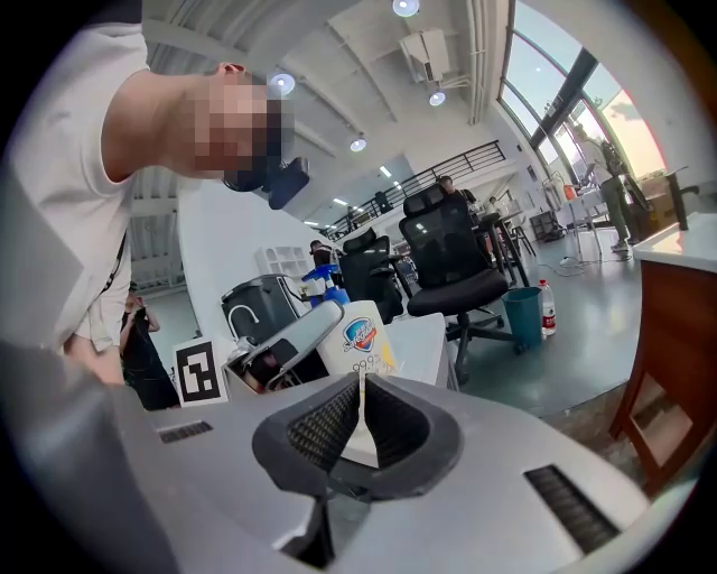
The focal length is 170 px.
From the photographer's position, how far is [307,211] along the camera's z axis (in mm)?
7217

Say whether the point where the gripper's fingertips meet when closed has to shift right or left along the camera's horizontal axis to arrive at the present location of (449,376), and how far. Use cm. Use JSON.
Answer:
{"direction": "right", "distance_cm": 24.7}

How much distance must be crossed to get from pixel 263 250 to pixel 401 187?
218.64 inches

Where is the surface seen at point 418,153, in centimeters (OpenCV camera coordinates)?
(204.3, -499.1, 507.3)

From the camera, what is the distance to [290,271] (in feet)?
10.506

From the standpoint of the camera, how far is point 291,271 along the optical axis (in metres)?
3.231

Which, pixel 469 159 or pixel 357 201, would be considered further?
pixel 357 201

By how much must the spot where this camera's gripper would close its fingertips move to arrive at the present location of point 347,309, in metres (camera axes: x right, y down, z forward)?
(-0.010, -0.028, 0.079)

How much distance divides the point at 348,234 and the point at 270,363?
23.091ft

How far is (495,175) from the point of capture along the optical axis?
4195 millimetres

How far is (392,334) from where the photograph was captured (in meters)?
0.469

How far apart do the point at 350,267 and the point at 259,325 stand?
100.9 centimetres

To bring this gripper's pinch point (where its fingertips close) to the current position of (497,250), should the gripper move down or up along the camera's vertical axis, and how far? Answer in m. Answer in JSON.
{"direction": "up", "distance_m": 0.252}

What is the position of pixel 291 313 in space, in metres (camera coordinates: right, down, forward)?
(-0.730, 0.260, 1.637)

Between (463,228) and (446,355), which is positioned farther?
(463,228)

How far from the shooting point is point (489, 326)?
43.56 inches

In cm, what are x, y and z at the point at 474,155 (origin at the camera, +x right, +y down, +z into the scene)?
(391.6, -467.4, 434.9)

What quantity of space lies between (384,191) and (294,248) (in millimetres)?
4717

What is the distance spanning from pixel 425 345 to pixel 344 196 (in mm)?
7625

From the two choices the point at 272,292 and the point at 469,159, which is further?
the point at 469,159

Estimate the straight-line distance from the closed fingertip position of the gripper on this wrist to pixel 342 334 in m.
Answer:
0.072

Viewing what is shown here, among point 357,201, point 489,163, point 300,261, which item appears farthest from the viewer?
point 357,201

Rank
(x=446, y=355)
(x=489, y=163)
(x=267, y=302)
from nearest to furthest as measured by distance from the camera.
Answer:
(x=446, y=355) < (x=267, y=302) < (x=489, y=163)

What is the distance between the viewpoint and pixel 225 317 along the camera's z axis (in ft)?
4.686

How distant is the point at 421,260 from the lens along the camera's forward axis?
1205mm

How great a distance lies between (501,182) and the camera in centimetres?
480.6

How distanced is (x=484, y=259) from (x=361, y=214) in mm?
6499
